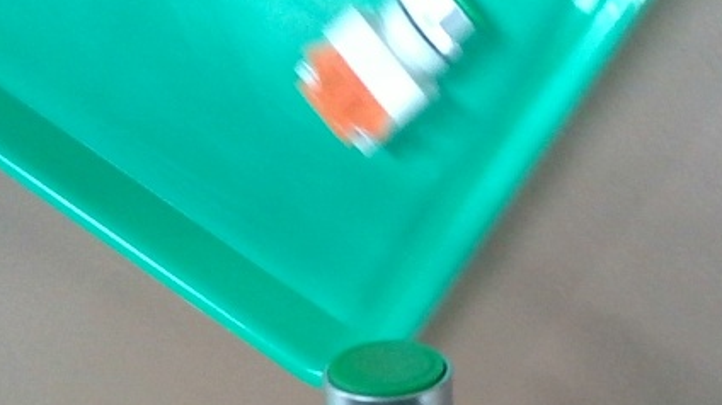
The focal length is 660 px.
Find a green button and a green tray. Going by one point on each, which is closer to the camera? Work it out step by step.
Green button: pixel (397, 366), depth: about 14.3 cm
Green tray: pixel (101, 17), depth: about 27.1 cm
Comparison: 14.3 < 27.1
Closer to the camera: green button
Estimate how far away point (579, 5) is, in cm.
22.0
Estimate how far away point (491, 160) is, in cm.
23.0
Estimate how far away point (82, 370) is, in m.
0.339
